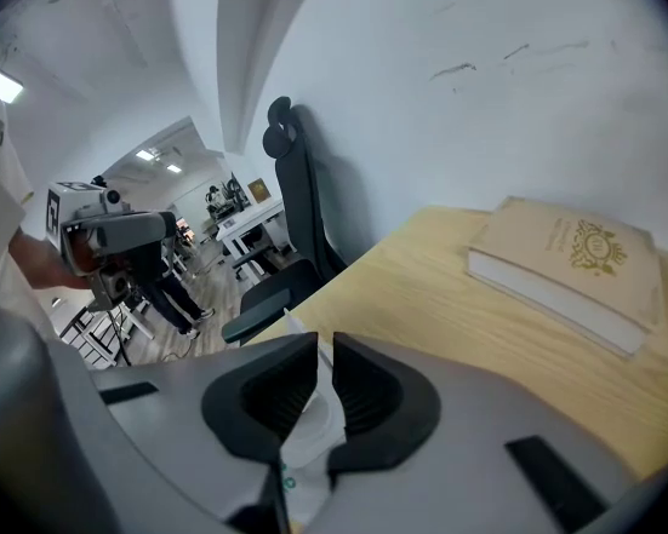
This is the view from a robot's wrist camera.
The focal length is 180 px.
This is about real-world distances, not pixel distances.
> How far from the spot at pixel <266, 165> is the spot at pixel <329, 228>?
819 mm
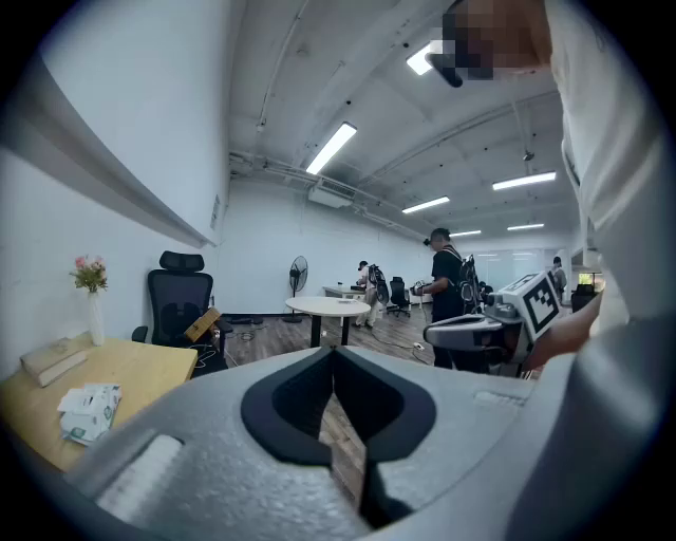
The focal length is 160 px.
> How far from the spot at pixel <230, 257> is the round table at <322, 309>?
2649 mm
